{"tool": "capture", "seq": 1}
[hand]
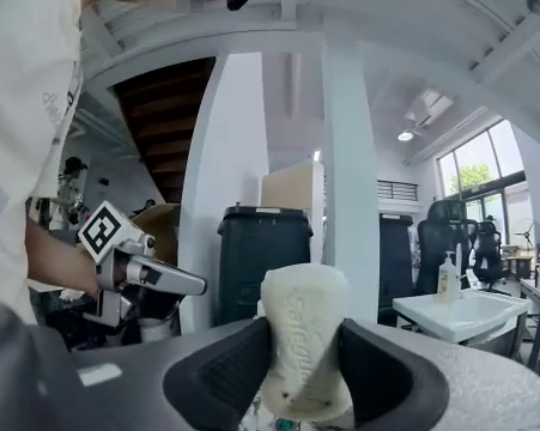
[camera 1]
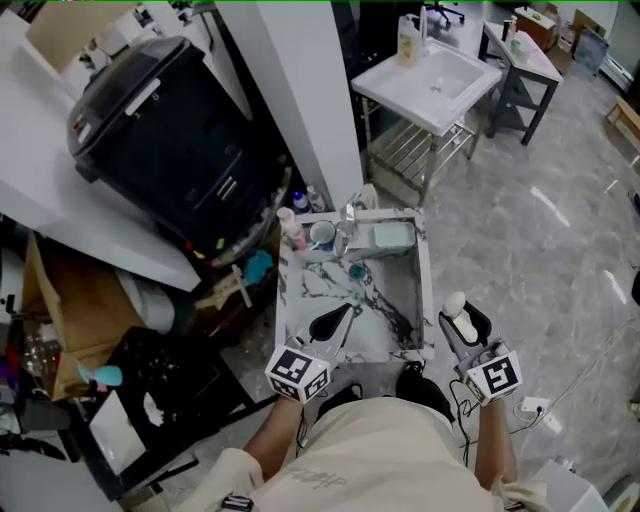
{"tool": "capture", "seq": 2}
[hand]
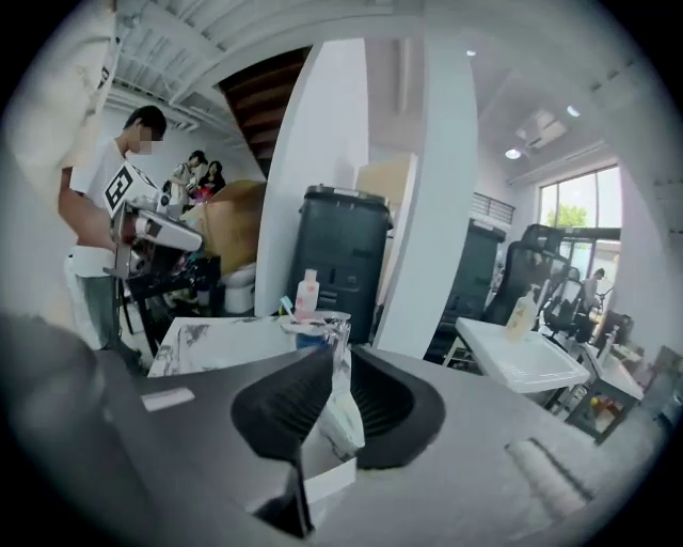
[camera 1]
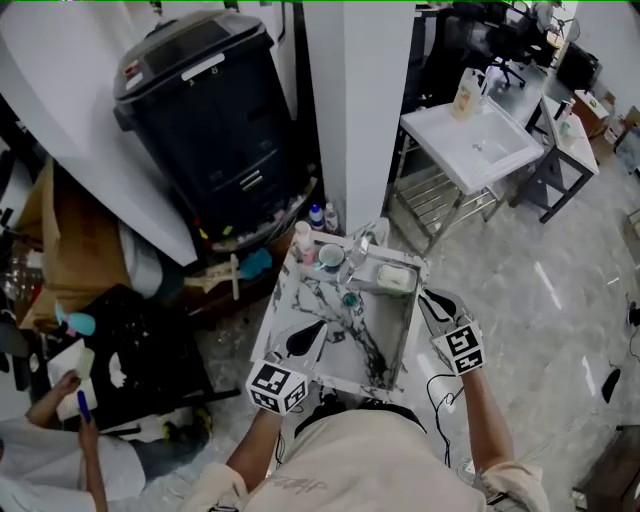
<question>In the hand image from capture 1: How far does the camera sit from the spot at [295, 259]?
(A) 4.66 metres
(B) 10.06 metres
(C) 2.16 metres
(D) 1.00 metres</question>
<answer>D</answer>
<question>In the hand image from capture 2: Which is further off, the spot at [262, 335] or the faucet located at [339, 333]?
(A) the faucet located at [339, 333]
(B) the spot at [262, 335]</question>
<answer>B</answer>
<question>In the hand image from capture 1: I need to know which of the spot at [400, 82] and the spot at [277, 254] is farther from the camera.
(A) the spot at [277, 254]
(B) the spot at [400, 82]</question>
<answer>B</answer>
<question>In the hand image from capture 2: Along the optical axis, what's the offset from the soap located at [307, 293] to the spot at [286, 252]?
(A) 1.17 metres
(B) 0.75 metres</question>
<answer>B</answer>
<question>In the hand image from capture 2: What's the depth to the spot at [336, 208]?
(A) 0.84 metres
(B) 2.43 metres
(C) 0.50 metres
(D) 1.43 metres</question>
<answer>A</answer>
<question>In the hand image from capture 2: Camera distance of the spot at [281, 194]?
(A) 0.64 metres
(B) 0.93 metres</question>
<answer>B</answer>
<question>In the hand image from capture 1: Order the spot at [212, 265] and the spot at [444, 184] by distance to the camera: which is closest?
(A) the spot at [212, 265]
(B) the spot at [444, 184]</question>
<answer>A</answer>
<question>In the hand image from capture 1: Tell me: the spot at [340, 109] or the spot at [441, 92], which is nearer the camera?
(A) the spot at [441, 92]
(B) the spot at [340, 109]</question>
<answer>B</answer>
